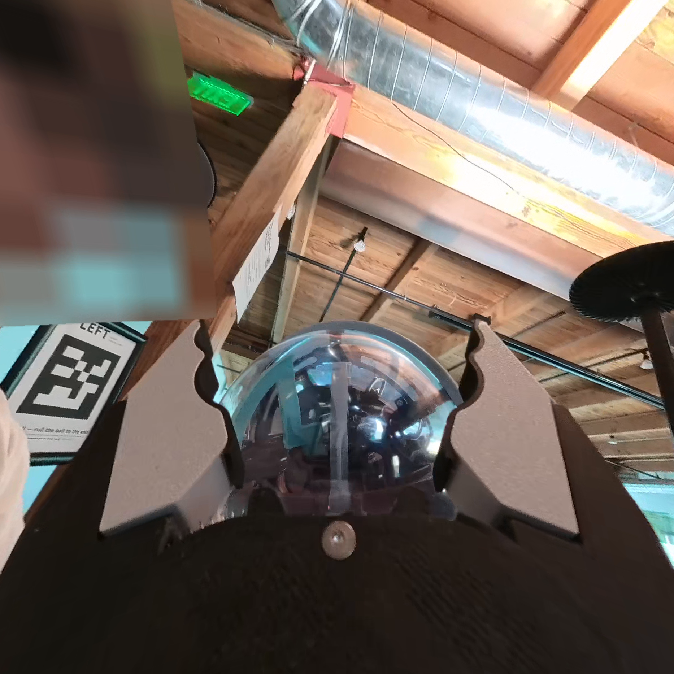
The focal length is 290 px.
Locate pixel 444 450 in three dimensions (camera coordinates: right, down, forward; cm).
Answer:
(2.7, 2.8, 7.2)

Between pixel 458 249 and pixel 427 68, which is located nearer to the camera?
pixel 427 68

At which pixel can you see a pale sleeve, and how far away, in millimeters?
(7, 460), 303 millimeters

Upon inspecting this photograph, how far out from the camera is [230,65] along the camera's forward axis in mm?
1634

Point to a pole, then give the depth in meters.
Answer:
(637,279), 0.988 meters

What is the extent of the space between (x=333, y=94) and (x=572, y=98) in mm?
1270

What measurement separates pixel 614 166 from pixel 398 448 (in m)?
2.00

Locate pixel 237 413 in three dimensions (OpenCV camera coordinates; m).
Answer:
(-0.058, 0.044, 0.169)

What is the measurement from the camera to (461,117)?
4.483 feet

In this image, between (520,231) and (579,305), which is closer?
(579,305)

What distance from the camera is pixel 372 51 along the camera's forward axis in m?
1.25

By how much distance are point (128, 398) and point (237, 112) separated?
2256 millimetres

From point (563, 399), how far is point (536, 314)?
2.40m

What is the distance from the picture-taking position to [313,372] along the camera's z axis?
0.18 meters

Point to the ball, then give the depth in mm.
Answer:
(337,403), 159 mm

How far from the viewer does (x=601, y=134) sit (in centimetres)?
135.9

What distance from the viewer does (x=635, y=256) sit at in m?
0.94

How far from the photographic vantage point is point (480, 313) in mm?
3721

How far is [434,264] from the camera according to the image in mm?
3242

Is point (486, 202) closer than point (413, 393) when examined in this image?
No

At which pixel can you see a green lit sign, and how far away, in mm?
(221, 90), 1845 mm

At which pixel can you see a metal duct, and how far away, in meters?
(479, 96), 1.300 meters
